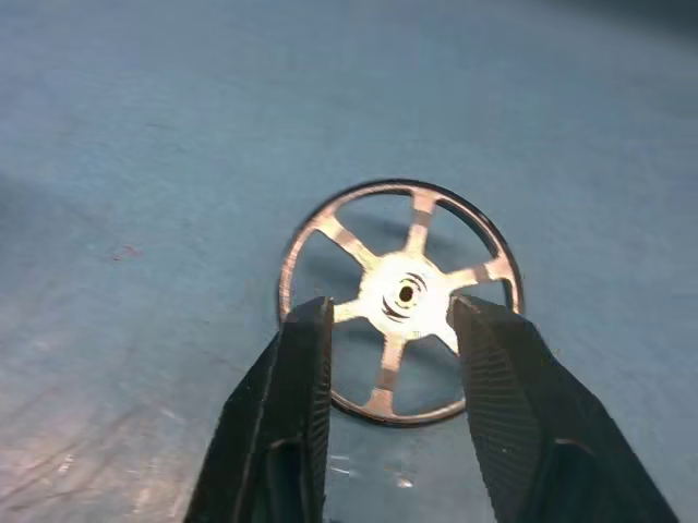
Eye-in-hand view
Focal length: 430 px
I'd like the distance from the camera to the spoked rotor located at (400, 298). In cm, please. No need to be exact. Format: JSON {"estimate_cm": 13}
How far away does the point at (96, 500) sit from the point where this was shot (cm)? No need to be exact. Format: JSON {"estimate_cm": 13}
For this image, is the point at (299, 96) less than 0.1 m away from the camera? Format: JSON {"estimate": false}
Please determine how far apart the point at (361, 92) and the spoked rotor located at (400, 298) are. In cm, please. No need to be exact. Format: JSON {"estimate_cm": 16}
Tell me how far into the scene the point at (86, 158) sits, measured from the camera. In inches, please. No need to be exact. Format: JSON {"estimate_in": 8}
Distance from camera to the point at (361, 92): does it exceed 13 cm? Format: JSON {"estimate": true}
